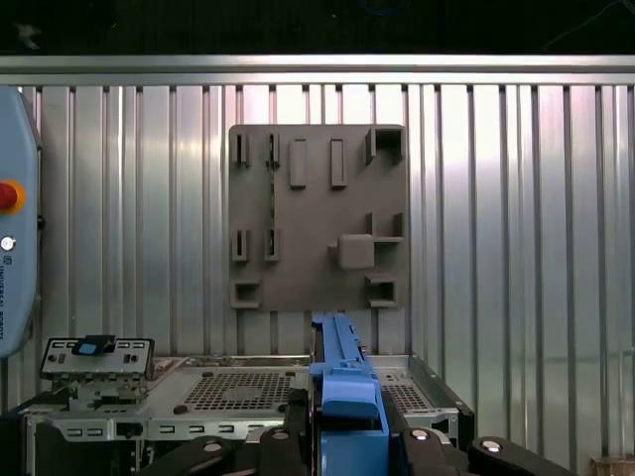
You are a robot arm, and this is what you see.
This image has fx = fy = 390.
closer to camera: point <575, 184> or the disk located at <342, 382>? It looks like the disk located at <342, 382> is nearer.
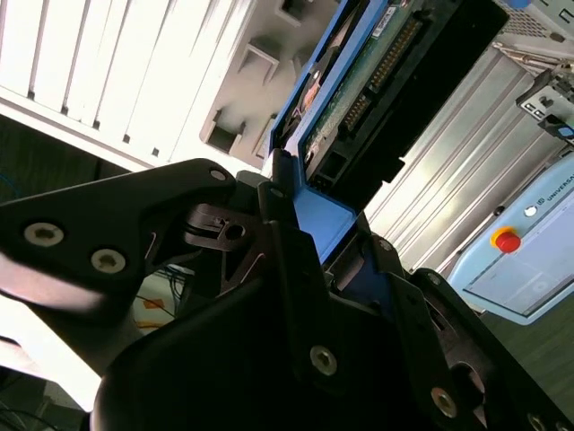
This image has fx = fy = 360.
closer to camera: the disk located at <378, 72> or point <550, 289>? It looks like the disk located at <378, 72> is nearer.
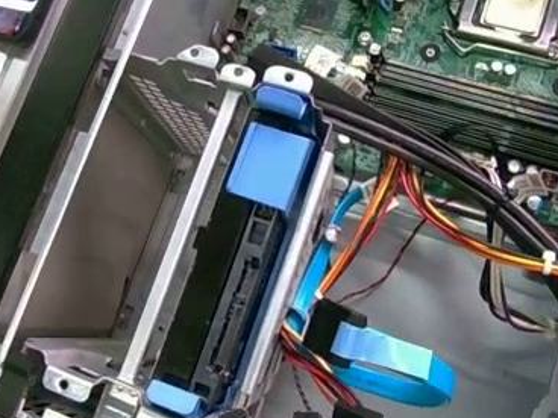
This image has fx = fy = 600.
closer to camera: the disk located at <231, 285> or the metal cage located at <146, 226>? It looks like the disk is nearer.
